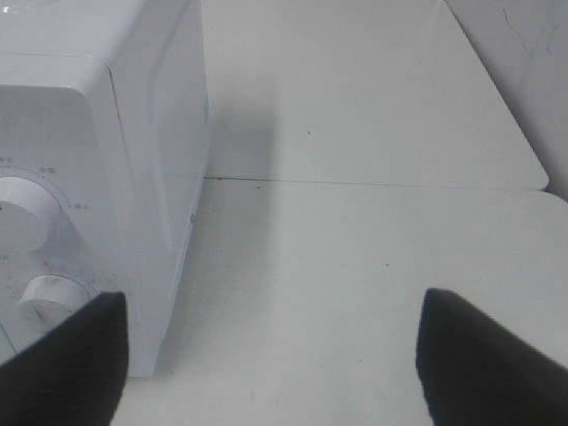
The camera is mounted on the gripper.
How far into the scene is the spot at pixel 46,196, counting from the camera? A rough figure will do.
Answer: Around 10 inches
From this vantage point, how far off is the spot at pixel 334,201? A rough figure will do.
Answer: Around 22 inches
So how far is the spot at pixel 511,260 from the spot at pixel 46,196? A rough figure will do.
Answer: Around 16 inches
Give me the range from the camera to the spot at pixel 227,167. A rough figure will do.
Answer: Around 23 inches
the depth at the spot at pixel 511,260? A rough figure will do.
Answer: Around 20 inches
